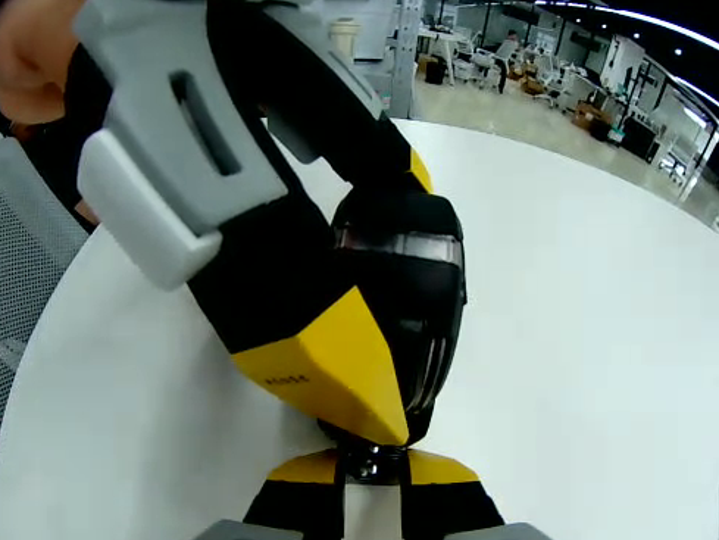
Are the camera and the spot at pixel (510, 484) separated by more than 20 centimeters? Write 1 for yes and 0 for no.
0
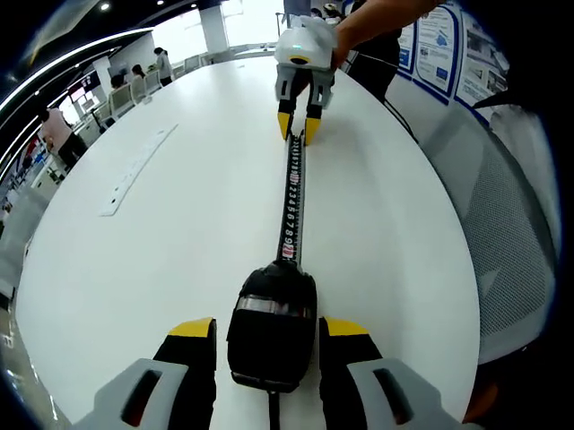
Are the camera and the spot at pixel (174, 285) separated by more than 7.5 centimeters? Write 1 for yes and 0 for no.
1
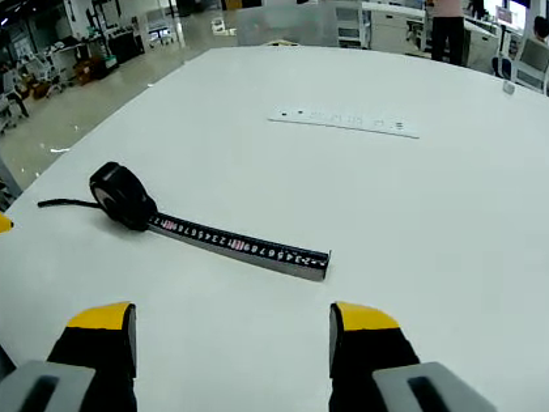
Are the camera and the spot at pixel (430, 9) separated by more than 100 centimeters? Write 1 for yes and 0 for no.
1
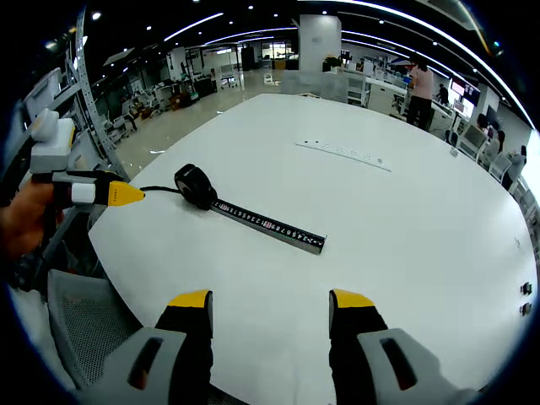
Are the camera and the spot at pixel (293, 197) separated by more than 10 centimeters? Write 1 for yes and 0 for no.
1
